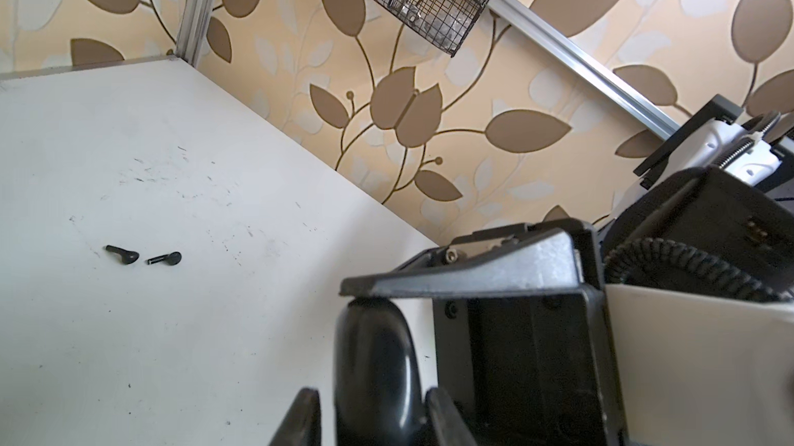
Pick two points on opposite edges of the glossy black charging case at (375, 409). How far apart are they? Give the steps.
Real size ≈ 2.0 cm
Opposite edges: (335, 412), (426, 406)
Apparent size = sqrt((426 - 335)^2 + (412 - 406)^2) = 91 px
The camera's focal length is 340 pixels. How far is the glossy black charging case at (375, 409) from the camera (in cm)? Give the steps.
Distance from the camera = focal length * real size / apparent size = 340 * 2.0 / 91 = 7.5 cm
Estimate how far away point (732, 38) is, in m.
0.538
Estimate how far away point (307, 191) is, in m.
0.630
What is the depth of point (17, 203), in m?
0.354
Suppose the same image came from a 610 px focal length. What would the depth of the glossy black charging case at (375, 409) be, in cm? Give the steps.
Distance from the camera = focal length * real size / apparent size = 610 * 2.0 / 91 = 13.4 cm
